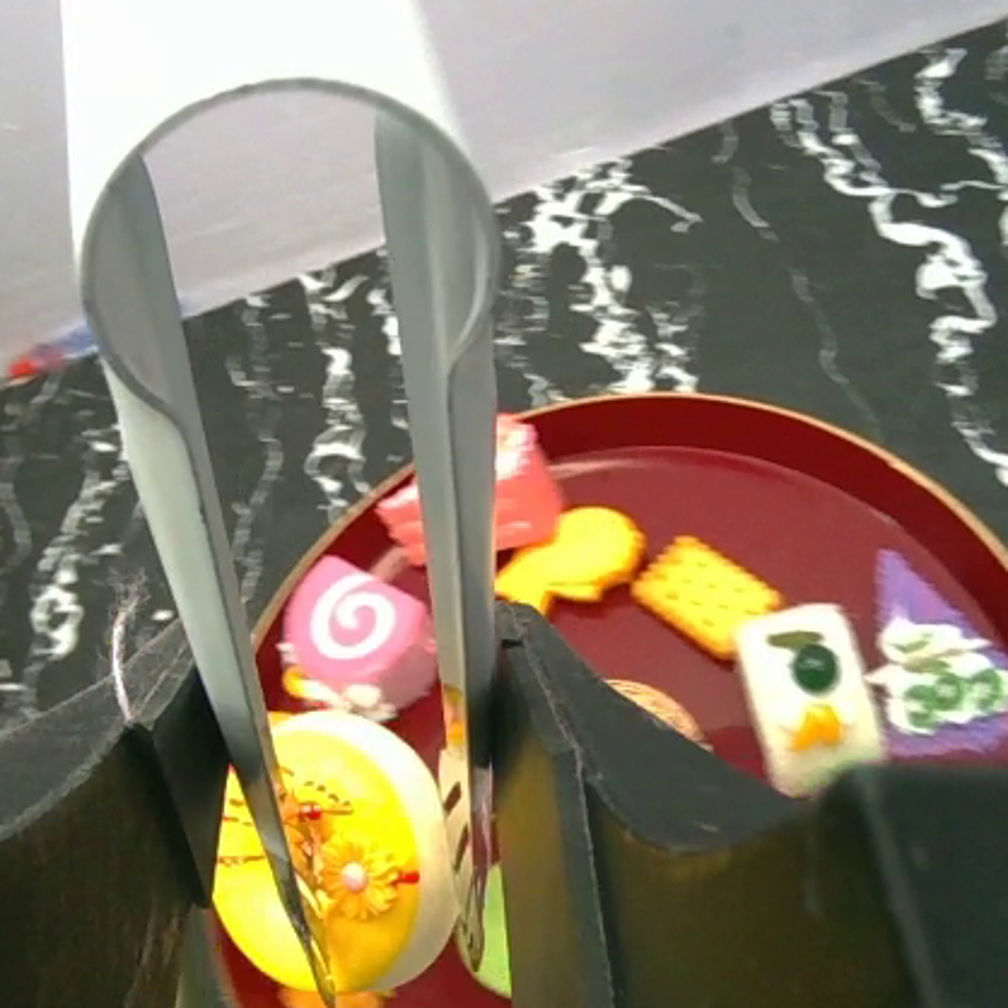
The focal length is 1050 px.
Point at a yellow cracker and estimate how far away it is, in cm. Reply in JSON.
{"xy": [695, 587], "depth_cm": 38.9}
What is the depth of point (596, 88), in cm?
52.8
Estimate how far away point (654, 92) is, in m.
0.531
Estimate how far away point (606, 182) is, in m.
0.540
